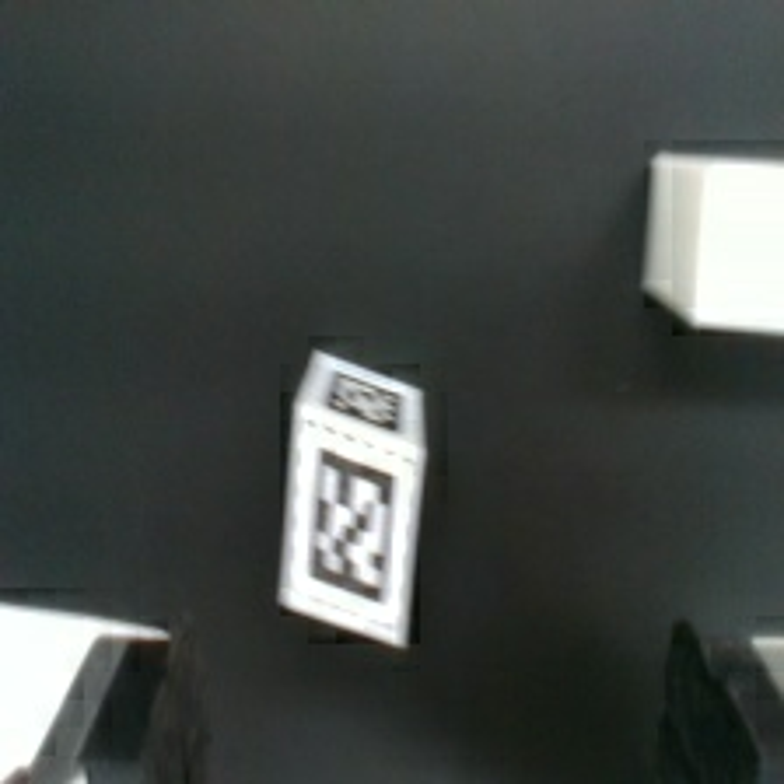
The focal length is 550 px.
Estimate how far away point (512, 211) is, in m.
0.154
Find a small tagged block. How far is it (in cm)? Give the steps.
Pixel: (358, 460)
Endpoints: (289, 493), (418, 506)
Span in pixels = √((418 - 289)² + (506 - 493)²) = 130 px
Actual span ≈ 3.2 cm
Depth = focal length · actual span / span in pixels = 550 · 3.2 / 130 = 13.5 cm
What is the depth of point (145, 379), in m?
0.165
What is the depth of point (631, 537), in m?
0.166
